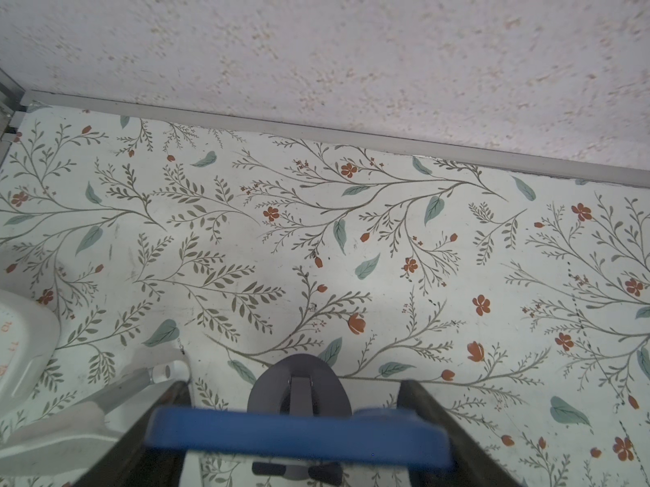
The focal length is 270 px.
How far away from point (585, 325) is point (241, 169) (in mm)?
340

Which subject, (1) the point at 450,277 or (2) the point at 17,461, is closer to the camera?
(2) the point at 17,461

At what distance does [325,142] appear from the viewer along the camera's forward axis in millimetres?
292

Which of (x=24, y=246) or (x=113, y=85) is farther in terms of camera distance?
(x=113, y=85)

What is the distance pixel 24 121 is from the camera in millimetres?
277

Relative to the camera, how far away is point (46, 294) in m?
0.230

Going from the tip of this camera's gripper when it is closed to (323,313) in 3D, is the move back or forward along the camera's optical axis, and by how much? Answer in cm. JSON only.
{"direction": "forward", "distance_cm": 14.8}

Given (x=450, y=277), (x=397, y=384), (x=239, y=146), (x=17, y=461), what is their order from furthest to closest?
(x=239, y=146) → (x=450, y=277) → (x=397, y=384) → (x=17, y=461)

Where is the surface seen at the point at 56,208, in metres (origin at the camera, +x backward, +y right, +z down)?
(-0.252, -0.271, -0.033)

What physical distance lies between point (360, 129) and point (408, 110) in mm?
53

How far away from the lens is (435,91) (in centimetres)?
26.9

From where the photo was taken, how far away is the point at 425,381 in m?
0.235

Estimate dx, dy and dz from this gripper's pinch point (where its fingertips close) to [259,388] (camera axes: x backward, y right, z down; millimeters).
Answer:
(-128, -47, 63)

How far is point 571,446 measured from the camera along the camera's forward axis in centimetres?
22.9

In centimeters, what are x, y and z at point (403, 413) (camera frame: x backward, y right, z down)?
(-9.1, 2.5, 5.2)

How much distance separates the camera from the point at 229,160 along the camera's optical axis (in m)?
0.278

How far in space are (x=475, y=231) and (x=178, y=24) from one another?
31.5cm

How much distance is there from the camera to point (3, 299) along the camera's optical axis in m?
0.196

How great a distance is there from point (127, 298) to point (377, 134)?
0.995 ft

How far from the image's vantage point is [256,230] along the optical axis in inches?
10.22

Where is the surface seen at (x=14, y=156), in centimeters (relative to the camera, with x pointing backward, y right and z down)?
(-26.5, -33.6, -8.9)

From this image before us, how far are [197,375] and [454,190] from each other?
28.9cm

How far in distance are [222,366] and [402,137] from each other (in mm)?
292

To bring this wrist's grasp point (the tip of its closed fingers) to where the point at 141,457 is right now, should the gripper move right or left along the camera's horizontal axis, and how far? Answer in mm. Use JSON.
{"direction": "left", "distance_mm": 35}

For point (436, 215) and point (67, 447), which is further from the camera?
point (436, 215)

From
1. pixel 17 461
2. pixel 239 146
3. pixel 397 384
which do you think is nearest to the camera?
pixel 17 461

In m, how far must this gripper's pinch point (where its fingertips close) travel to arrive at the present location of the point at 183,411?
0.048
